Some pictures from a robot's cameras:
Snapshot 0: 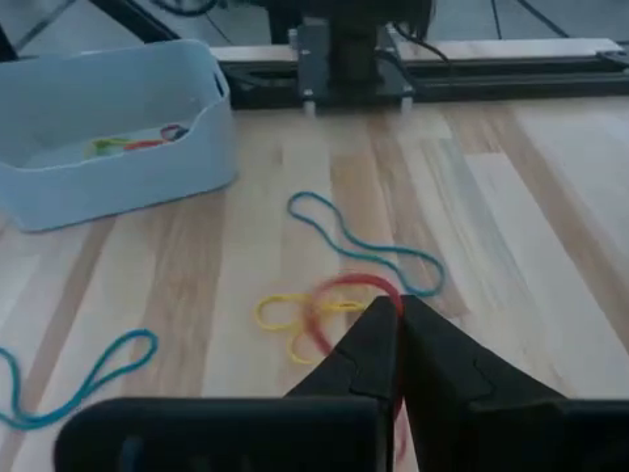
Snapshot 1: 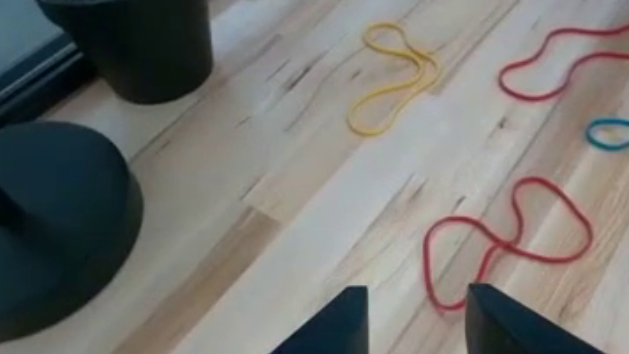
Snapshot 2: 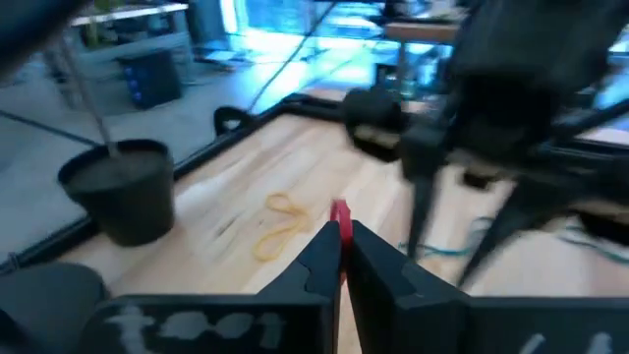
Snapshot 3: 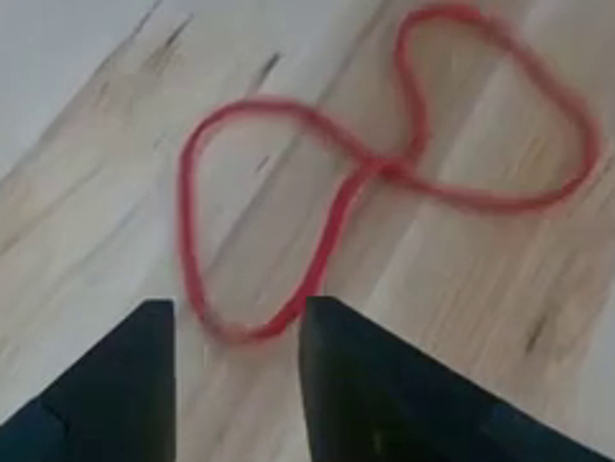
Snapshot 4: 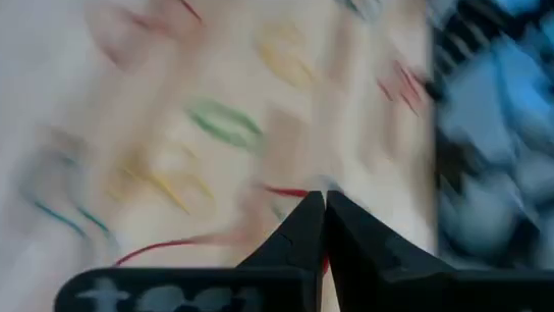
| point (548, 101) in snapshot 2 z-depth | 153 millimetres |
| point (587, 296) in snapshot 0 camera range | 279 millimetres |
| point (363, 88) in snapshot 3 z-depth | 212 millimetres |
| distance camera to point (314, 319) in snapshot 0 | 280 millimetres |
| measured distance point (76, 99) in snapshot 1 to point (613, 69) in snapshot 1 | 406 millimetres |
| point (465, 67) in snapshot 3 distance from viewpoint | 219 millimetres |
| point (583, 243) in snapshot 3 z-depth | 197 millimetres |
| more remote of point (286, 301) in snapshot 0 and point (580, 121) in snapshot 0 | point (580, 121) in snapshot 0 |
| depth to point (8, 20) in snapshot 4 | 290 millimetres |
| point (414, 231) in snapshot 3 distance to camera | 194 millimetres |
